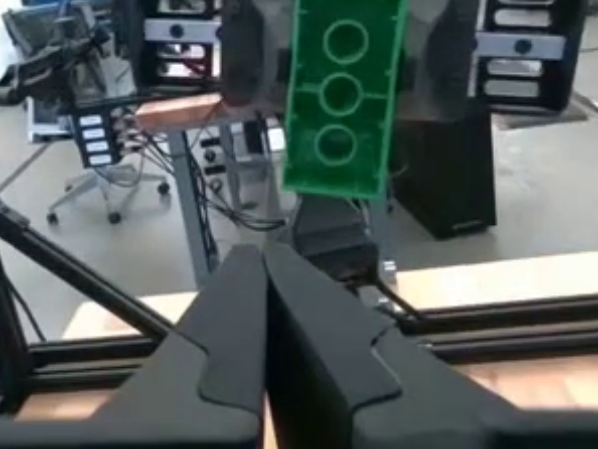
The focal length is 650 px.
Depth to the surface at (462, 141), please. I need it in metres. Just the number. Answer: 2.47
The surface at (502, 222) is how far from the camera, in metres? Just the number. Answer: 2.70
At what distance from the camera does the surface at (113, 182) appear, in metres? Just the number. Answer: 3.36
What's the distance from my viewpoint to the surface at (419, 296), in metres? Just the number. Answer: 0.78
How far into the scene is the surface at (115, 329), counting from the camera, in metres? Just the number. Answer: 0.79
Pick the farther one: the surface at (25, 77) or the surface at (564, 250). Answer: surface at (564, 250)
